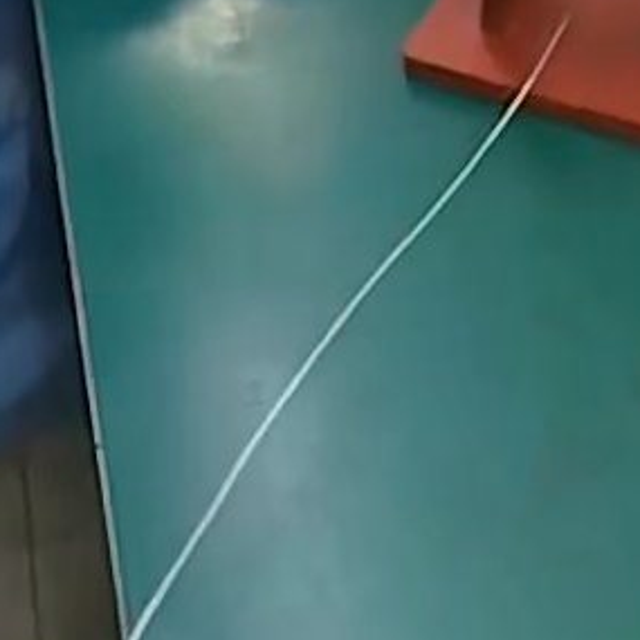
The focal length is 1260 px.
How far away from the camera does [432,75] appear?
47.1 cm

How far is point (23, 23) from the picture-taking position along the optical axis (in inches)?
28.18

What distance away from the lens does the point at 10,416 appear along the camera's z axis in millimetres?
952

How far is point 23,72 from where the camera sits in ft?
2.42

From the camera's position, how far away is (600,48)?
1.618ft
